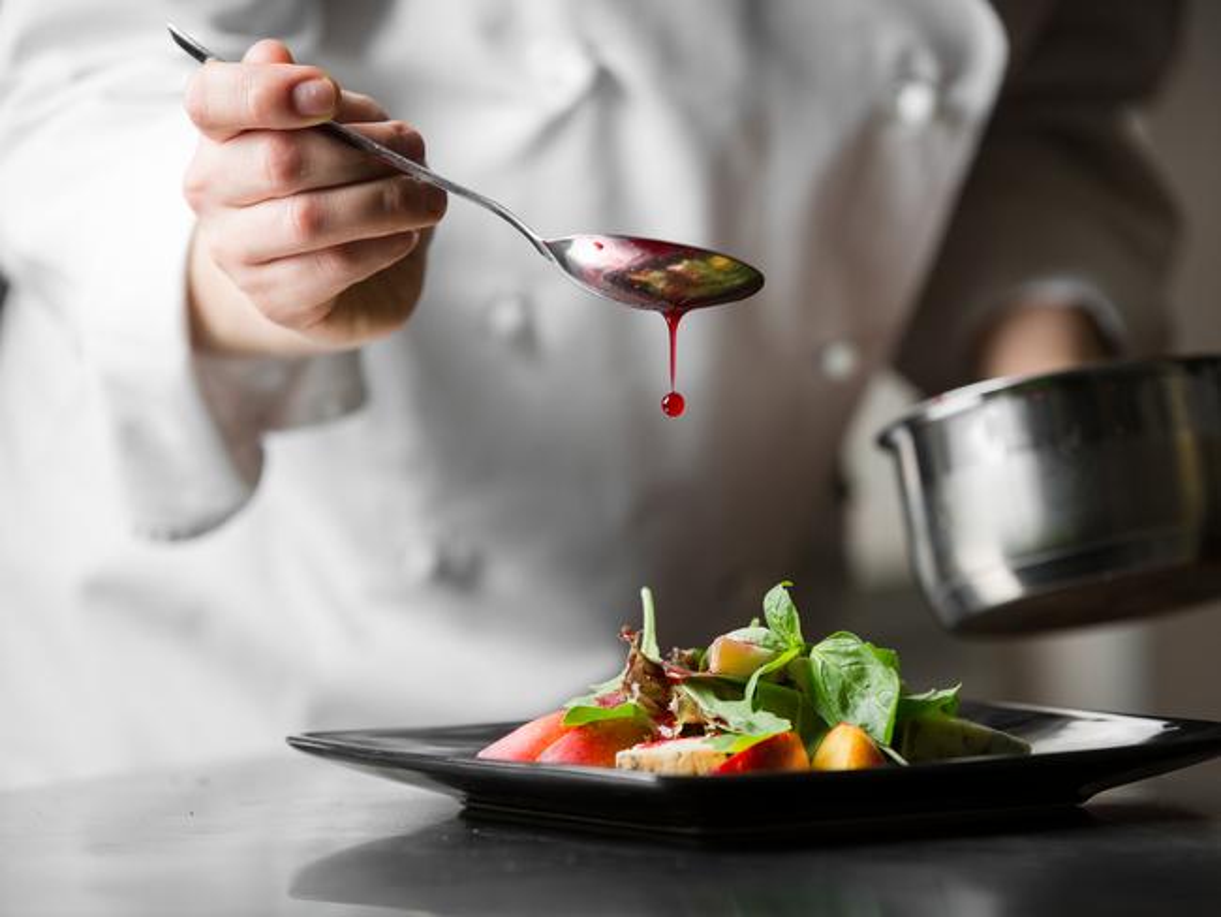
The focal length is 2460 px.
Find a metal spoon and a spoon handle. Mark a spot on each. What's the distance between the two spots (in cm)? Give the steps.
Metal spoon: at (585, 256), depth ≈ 72.4 cm
Spoon handle: at (391, 155), depth ≈ 70.0 cm
Offset in the image plane ≈ 6.1 cm
Depth offset = 72.4 - 70.0 = 2.4 cm
Distance = √(offset in the image plane² + depth offset²) = √(6.1² + 2.4²) = 6.6 cm
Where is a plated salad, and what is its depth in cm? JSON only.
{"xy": [752, 707], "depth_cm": 63.7}
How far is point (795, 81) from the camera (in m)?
1.075
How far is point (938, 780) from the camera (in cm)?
60.1
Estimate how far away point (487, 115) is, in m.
1.023
